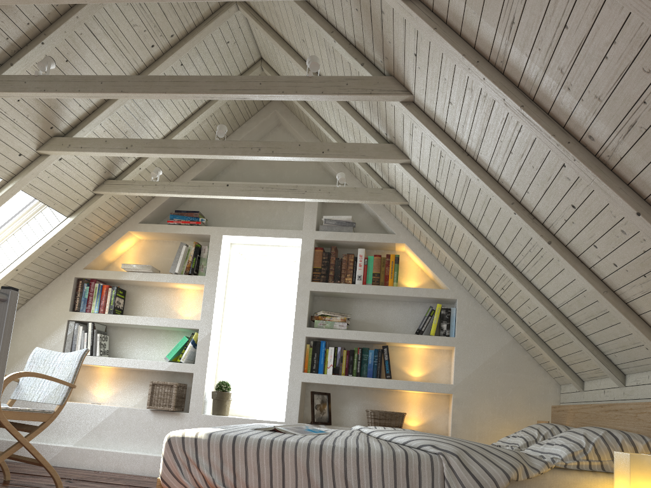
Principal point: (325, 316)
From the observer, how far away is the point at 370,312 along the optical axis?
4135mm

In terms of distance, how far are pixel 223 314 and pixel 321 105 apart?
67.0 inches

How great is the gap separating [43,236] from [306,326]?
190 cm

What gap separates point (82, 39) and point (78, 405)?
2.48 metres

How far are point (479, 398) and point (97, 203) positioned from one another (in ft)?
9.57

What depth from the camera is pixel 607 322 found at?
2362 mm

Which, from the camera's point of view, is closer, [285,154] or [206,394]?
[285,154]

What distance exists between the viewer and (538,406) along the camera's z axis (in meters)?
3.68

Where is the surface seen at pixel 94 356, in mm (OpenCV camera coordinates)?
(-1744, 298, 4218)

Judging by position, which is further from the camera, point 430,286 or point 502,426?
point 430,286

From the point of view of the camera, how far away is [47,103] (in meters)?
2.98

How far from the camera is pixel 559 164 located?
179 cm

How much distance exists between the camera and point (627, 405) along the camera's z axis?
2.32 meters

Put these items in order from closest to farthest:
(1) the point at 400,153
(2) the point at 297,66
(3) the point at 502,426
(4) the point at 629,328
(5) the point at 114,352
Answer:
1. (4) the point at 629,328
2. (1) the point at 400,153
3. (2) the point at 297,66
4. (3) the point at 502,426
5. (5) the point at 114,352

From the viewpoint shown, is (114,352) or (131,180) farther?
(114,352)

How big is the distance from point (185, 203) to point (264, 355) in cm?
137

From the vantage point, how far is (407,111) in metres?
2.36

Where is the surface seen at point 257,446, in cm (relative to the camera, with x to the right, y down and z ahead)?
(-25, 47, 201)

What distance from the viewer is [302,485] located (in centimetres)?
196

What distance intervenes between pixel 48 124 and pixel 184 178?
1.27m

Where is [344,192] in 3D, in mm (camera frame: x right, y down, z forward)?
(123, -788, 3538)

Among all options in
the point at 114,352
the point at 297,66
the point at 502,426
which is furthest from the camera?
the point at 114,352

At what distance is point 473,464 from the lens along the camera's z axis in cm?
187
